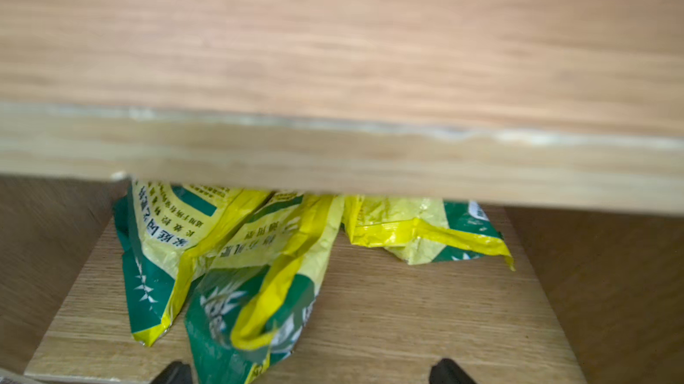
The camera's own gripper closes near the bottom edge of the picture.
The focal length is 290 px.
The yellow-and-green fertilizer bag at [253, 288] sits 1.3 inches from the gripper's fingertips.
